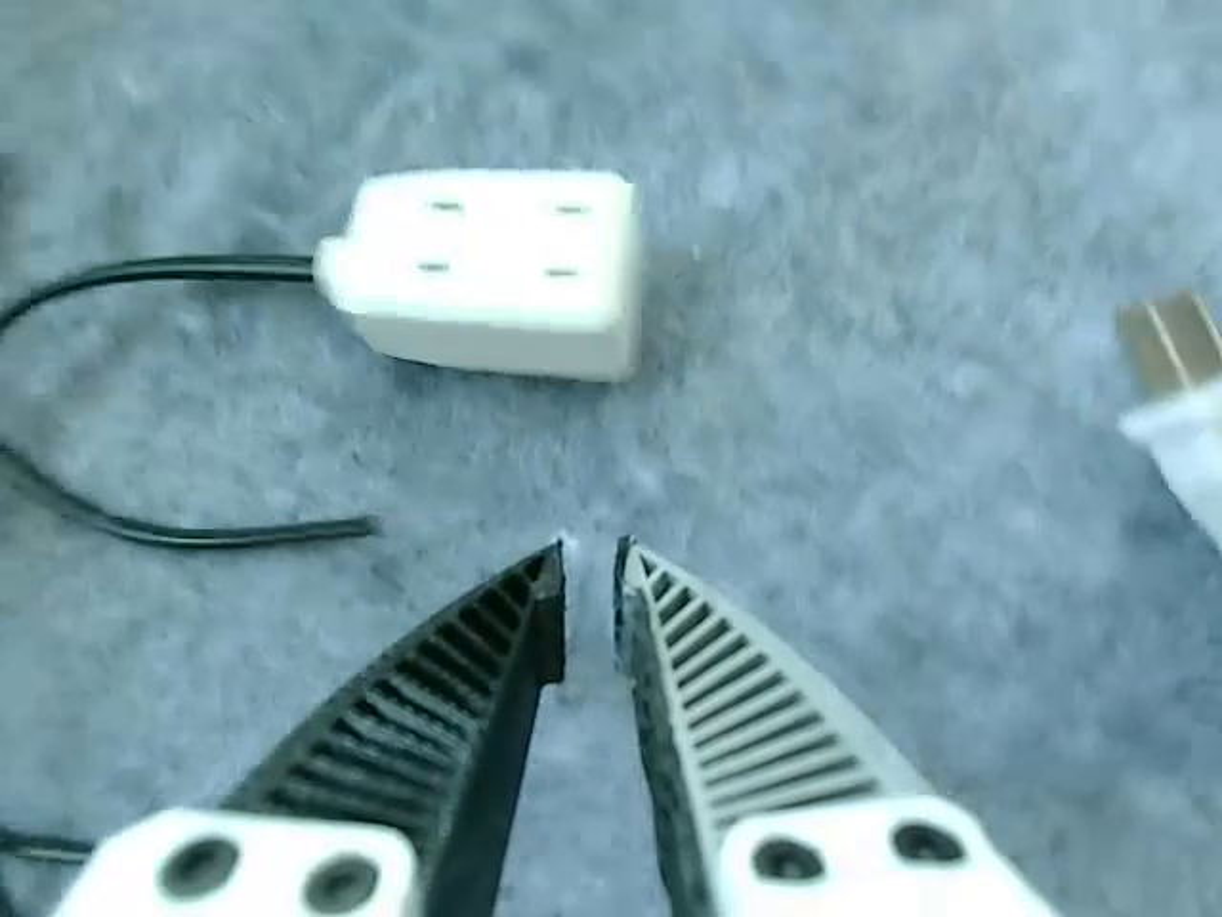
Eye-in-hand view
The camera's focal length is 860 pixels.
the white four-slot socket span (cm): 6
camera-to-white four-slot socket distance (cm): 14
Euclidean distance the white four-slot socket seen at (493, 274) to the black lead seen at (157, 270) (cm): 8
the white four-slot socket physical width (cm): 3
the black lead z-depth (cm): 17
